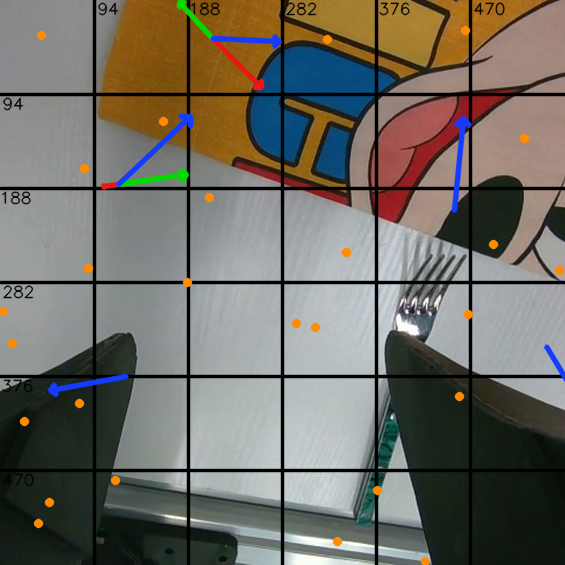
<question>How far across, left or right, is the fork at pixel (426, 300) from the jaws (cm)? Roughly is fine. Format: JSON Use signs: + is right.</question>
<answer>{"right_cm": 10}</answer>
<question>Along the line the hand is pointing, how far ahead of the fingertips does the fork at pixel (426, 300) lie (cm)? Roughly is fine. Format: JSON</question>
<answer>{"estimate_cm": 9}</answer>
